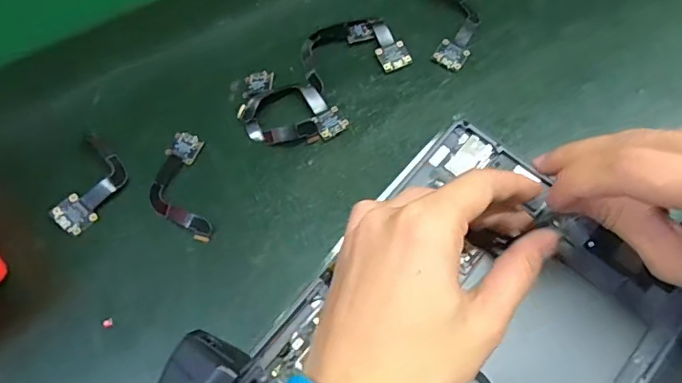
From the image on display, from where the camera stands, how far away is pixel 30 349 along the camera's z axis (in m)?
0.311

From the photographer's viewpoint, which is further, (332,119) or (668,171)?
(332,119)

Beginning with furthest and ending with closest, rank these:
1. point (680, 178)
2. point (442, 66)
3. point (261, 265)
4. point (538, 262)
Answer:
point (442, 66), point (261, 265), point (538, 262), point (680, 178)

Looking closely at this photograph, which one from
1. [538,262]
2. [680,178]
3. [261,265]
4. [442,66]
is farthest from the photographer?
[442,66]

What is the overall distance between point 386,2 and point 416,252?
250 millimetres

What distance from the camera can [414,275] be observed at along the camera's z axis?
197 mm

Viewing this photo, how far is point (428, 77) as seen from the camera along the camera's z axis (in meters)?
0.361

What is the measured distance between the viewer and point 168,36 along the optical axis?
0.393m

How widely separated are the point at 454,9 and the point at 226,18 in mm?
169

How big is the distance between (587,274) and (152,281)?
25.9 centimetres

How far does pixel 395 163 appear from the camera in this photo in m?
0.340

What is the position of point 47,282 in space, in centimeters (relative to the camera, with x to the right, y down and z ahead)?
(-18.1, 5.7, 32.5)

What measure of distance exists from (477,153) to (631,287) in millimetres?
115

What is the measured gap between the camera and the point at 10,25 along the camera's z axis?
135.5 cm

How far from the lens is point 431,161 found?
1.022ft

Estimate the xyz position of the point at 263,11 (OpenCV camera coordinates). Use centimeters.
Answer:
(-5.7, -13.5, 39.6)

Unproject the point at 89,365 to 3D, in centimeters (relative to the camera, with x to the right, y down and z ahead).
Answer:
(-14.7, 10.2, 30.4)

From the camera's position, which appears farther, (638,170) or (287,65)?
(287,65)

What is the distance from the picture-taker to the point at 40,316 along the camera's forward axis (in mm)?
319

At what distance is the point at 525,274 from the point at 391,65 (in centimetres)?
18.8

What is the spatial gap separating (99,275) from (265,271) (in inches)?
4.11

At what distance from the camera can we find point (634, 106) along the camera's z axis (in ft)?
1.132
